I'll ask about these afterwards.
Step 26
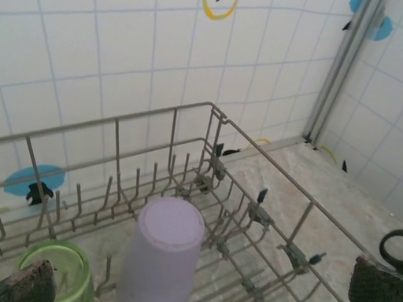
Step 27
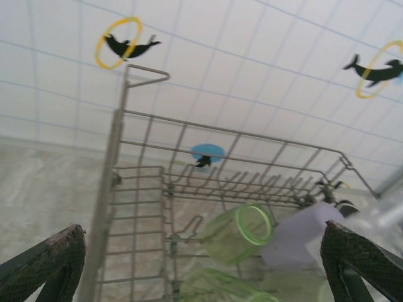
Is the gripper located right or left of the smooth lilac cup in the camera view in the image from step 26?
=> right
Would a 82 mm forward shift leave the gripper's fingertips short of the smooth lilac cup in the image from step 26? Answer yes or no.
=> yes
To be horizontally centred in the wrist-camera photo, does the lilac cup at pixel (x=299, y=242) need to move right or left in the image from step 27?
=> left
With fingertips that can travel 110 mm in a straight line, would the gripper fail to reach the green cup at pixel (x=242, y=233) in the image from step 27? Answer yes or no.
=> yes
